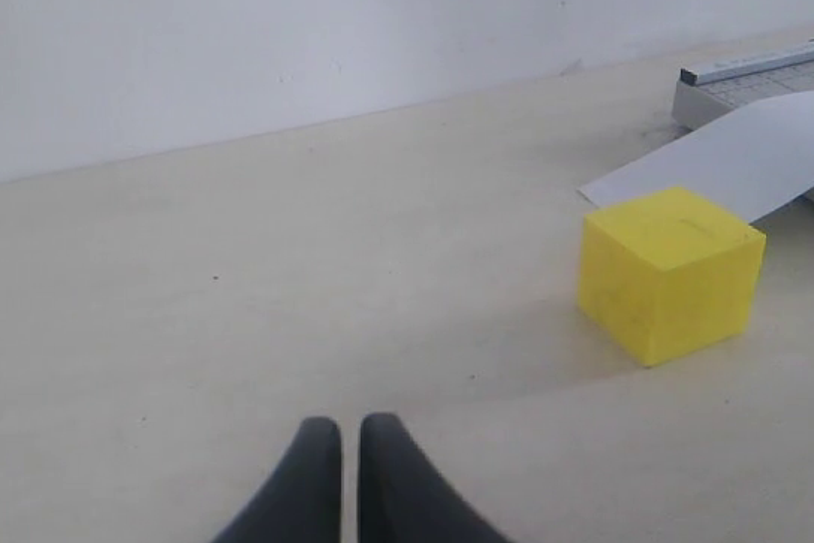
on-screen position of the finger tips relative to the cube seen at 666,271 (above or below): below
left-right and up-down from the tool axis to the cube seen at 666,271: right by 5.7 in, down by 1.4 in
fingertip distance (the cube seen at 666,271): 10.6 in
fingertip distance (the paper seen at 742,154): 17.2 in
